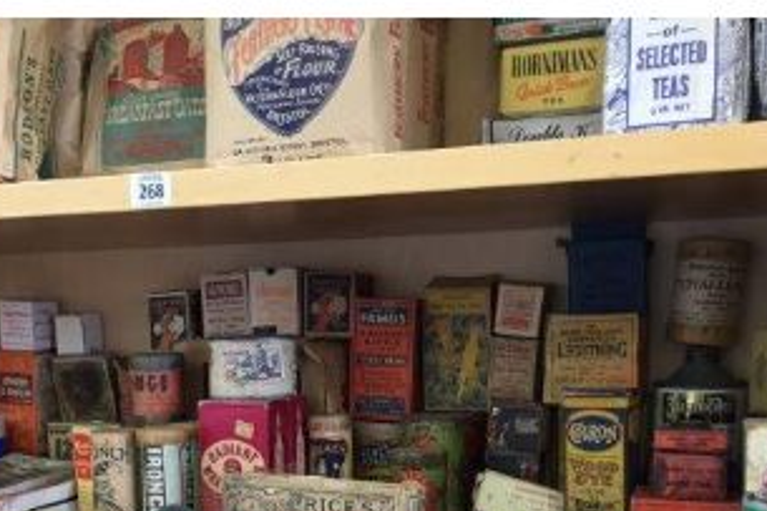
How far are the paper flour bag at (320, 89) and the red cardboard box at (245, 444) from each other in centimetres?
27.1 centimetres.
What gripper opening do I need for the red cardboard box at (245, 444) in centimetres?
7.2 centimetres.
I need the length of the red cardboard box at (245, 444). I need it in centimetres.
10.2 centimetres.
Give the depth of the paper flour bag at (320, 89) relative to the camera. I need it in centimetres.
105.3 centimetres.
